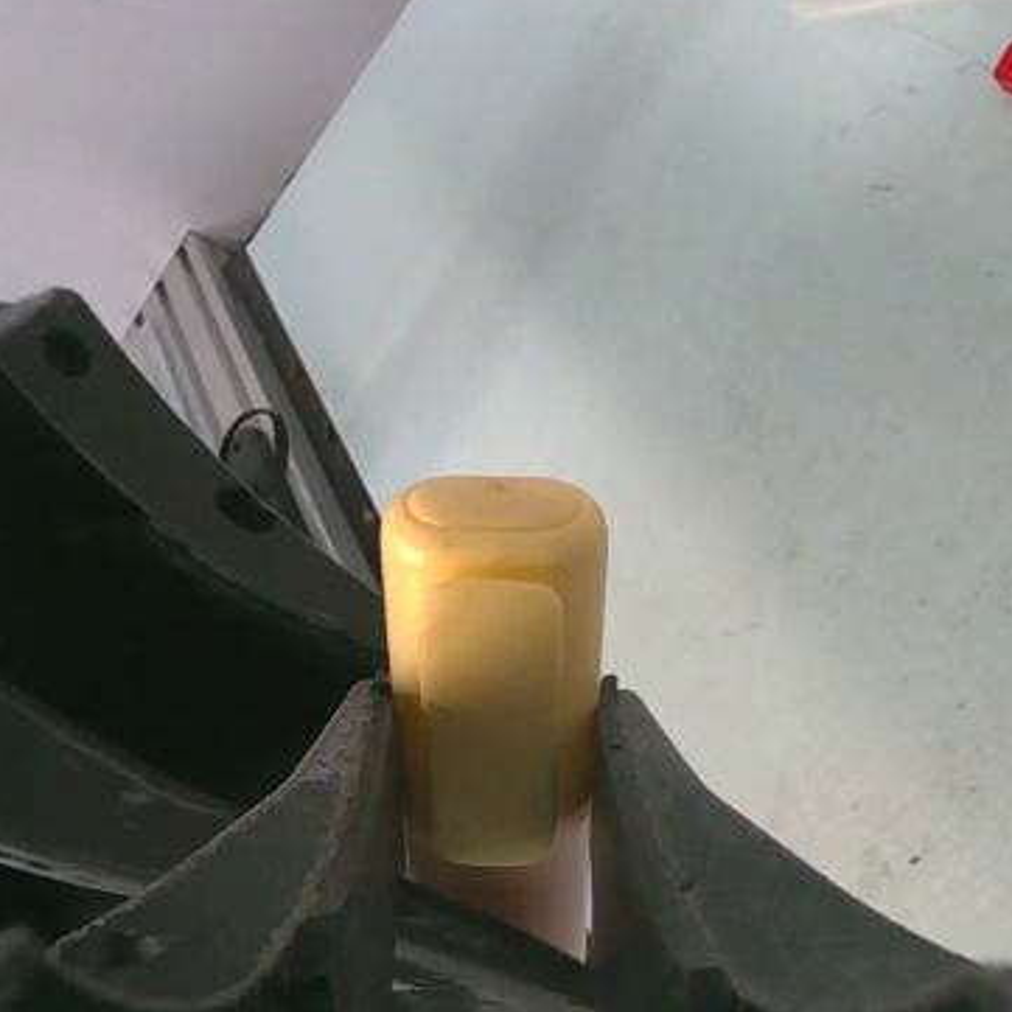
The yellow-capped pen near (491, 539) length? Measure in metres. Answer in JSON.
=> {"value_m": 0.044}
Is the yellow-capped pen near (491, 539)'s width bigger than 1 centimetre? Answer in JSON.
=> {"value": true}
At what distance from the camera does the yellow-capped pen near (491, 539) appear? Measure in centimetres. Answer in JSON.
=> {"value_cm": 12.1}
